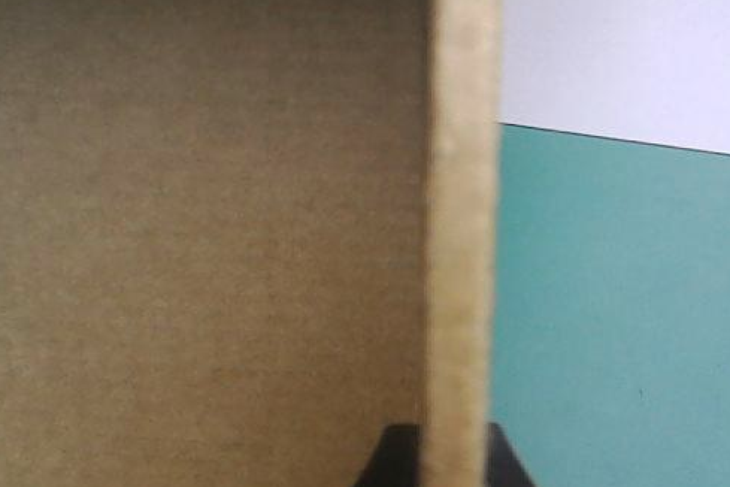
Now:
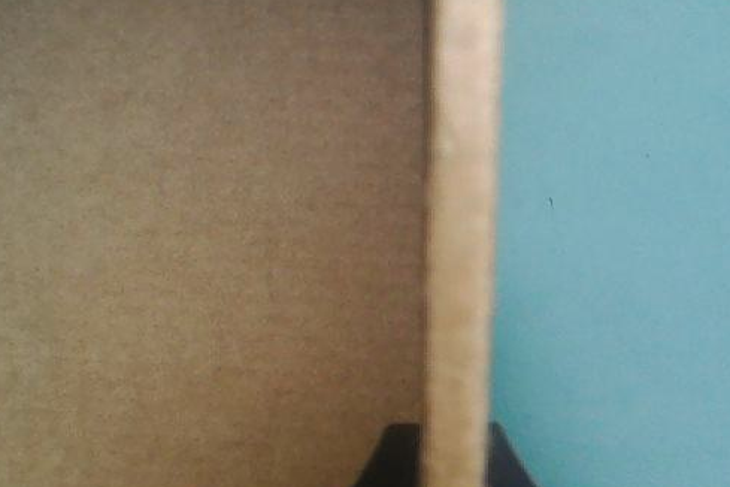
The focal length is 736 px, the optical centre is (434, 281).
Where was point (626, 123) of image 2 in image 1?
[711, 334]
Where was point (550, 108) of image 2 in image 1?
[651, 317]
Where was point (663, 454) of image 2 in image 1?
out of view
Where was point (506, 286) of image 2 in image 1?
[610, 449]
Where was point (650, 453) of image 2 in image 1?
out of view
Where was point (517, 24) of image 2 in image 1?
[628, 254]
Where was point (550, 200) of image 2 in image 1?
[648, 386]
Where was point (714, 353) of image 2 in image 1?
out of view
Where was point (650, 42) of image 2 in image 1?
out of view
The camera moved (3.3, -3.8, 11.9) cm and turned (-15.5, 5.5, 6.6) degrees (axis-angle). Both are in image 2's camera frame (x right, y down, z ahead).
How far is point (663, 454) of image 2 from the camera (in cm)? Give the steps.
Same point in image 1: out of view, so can't triangulate
Depth ≈ 34.8 cm
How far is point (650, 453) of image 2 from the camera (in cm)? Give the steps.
Same point in image 1: out of view, so can't triangulate
Depth ≈ 34.8 cm
